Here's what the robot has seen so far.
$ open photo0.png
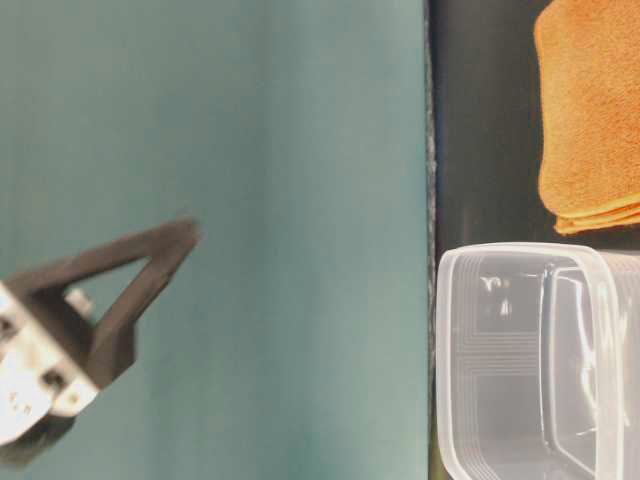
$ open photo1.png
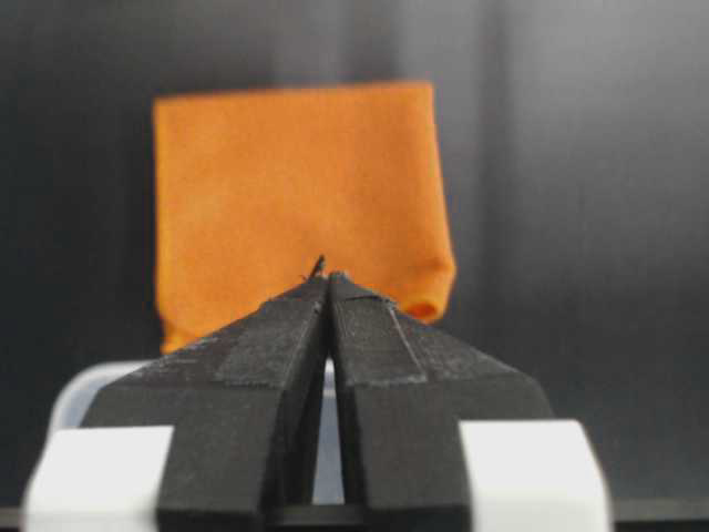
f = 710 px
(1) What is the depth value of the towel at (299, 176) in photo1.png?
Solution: Approximately 0.394 m
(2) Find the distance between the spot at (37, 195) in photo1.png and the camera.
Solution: Approximately 0.403 m
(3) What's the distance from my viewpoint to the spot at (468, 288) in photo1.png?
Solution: Approximately 0.391 m
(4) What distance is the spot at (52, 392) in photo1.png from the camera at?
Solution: Approximately 0.381 m
